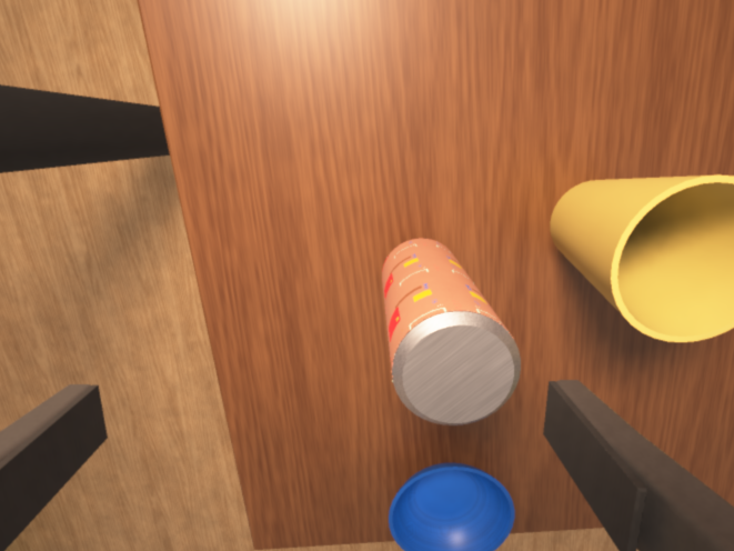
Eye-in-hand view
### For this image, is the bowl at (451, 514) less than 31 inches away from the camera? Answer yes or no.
yes

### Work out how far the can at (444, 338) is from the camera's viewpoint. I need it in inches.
It's roughly 6.7 inches from the lens.

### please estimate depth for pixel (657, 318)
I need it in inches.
The depth is 8.8 inches.

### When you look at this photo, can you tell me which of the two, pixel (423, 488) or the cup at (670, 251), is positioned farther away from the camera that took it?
Farther: pixel (423, 488)

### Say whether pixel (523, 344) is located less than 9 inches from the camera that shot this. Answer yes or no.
no

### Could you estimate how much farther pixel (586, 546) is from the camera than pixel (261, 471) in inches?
39.3 inches, approximately.

